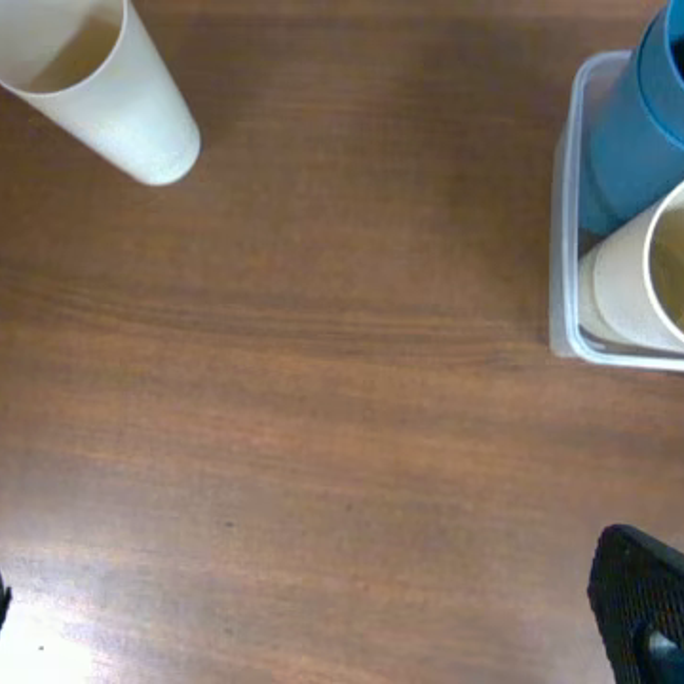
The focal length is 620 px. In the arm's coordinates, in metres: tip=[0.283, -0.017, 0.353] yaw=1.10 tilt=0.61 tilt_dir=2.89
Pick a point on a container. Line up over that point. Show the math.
Container: at (574, 240)
Where the gripper would land: (377, 455)
Gap right in the image: about 0.118 m
Gap up in the image: about 0.128 m
Image right, in the arm's axes = (cos(yaw), sin(yaw)) = (cos(1.10), sin(1.10)) = (0.454, 0.891)
Image up, in the arm's axes = (-sin(yaw), cos(yaw)) = (-0.891, 0.454)
Move = gap right * image right + gap up * image up = 0.118 * (0.454, 0.891) + 0.128 * (-0.891, 0.454) = (-0.060, 0.163) m
Target = tip + move = (0.283, -0.017) + (-0.060, 0.163) = (0.223, 0.146) m
Length of the move = sqrt((-0.060)^2 + 0.163^2) = 0.174 m
Already lined up (within 0.02 m)? 0.174 >= 0.02, so no
